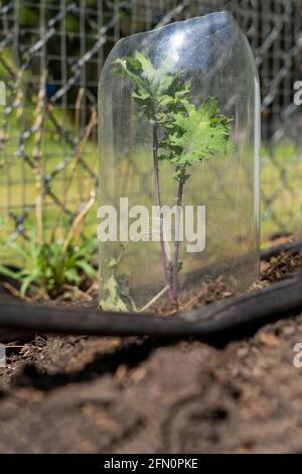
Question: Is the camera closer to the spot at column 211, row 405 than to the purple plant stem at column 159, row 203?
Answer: yes

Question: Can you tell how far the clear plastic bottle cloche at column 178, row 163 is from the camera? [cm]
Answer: 72.1

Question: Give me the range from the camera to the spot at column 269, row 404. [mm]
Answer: 543

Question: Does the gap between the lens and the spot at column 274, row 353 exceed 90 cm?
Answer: no

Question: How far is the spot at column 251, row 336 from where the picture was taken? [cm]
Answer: 57.9

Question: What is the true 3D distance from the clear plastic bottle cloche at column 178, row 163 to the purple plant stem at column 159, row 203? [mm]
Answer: 36

